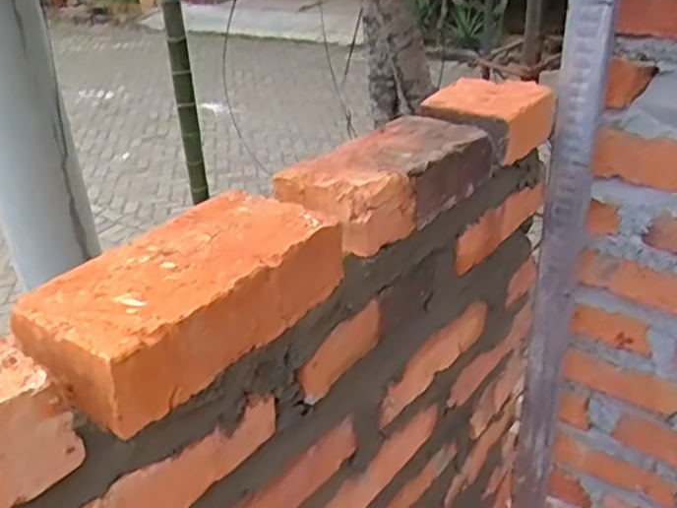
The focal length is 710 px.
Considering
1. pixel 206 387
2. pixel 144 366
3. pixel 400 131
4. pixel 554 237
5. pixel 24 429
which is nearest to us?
pixel 24 429

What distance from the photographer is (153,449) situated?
31.8 centimetres

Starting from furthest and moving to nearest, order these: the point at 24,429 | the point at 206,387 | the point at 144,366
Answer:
the point at 206,387
the point at 144,366
the point at 24,429

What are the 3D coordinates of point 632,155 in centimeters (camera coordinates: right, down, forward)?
(25.9, -8.7, 62.3)

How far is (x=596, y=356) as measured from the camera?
72.1cm

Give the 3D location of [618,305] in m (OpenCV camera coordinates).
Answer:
(0.273, 0.050, 0.686)

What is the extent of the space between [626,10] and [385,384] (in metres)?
0.379

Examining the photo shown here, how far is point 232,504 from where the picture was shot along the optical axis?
378 millimetres

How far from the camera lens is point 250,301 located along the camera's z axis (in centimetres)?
34.2

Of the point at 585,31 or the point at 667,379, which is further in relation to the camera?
the point at 667,379

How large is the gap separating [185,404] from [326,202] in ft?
0.526

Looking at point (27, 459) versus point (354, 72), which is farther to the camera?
point (354, 72)

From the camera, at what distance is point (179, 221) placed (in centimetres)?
39.2

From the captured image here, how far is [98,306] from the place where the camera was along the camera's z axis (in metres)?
0.318

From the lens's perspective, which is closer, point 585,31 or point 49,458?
point 49,458

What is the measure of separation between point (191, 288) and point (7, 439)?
0.103 meters

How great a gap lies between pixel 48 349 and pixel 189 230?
0.102m

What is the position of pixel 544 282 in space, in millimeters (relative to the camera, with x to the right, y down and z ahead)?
(191, 26, 652)

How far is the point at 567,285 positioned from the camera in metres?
0.658

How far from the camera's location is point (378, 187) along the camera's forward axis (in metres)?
0.418

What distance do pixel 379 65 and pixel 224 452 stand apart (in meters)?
1.434

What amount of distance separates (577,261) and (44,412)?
1.697 feet

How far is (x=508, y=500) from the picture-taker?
78.8 centimetres
